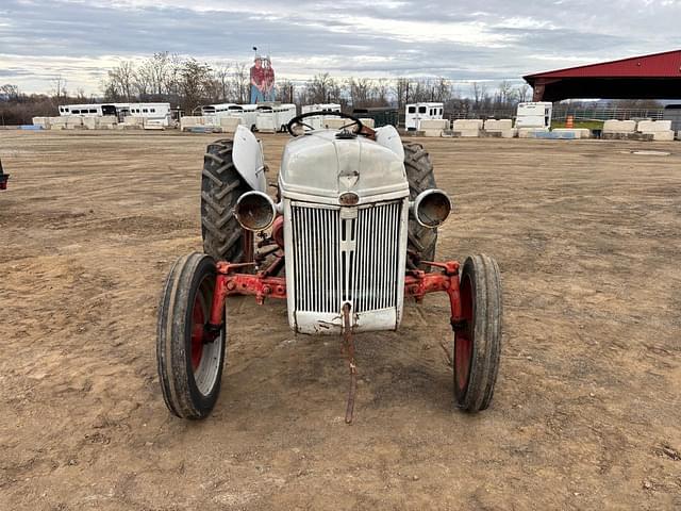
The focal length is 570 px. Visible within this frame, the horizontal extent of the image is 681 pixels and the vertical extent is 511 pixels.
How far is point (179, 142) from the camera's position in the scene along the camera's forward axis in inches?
995

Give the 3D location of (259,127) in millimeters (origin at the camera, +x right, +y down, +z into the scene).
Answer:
(-4439, -6992, 31250)

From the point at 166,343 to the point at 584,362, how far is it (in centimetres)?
281

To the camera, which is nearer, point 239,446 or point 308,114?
point 239,446

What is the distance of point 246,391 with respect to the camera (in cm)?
358

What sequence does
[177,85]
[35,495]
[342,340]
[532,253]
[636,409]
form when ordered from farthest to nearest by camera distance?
[177,85]
[532,253]
[342,340]
[636,409]
[35,495]

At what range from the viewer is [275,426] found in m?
3.19

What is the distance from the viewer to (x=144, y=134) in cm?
3158

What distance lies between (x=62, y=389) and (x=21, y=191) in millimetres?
8939

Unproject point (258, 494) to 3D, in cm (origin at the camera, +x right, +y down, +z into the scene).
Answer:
(-38, 110, 265)

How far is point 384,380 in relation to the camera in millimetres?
3703

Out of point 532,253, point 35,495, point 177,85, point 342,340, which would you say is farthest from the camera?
point 177,85

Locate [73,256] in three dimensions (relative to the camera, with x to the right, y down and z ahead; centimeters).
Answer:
(-298, 1, 641)

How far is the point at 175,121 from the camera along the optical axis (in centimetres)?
4275

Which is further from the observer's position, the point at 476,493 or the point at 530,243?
the point at 530,243

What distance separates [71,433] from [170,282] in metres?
0.99

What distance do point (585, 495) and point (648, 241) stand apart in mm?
5537

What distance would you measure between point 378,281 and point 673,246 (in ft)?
17.9

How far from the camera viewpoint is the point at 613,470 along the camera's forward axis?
111 inches

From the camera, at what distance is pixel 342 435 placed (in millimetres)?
3102

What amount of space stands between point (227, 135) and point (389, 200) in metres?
27.4

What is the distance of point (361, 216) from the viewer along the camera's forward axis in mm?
3043

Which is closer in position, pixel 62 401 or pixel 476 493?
pixel 476 493
